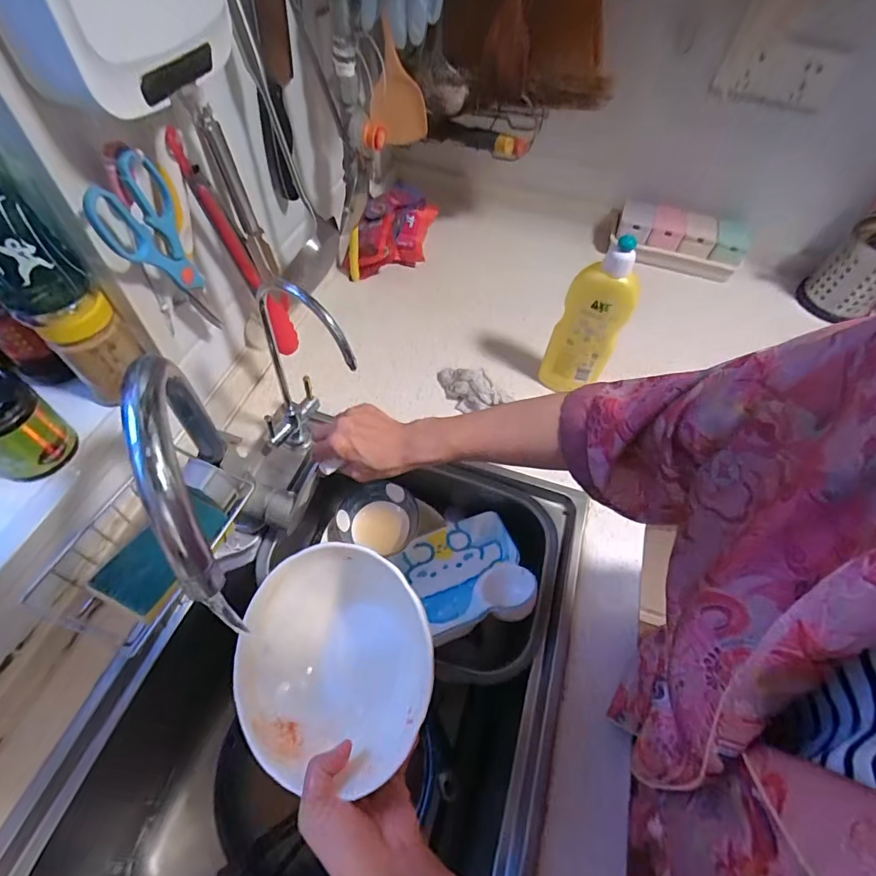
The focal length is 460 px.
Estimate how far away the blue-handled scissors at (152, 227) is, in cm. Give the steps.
Edges: (115, 177), (221, 326)
Actual size across the view: about 18.2 cm
Size in pixels = sqrt((221 - 115)^2 + (326 - 177)^2) = 183 px
Distance = focal length * actual size / size in pixels = 460 * 18.2 / 183 = 45.7 cm
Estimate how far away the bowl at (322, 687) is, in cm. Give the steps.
Edges: (344, 543), (344, 800)
Actual size across the view: about 21.1 cm
Size in pixels = 800 - 543 = 257 px
Distance = focal length * actual size / size in pixels = 460 * 21.1 / 257 = 37.8 cm
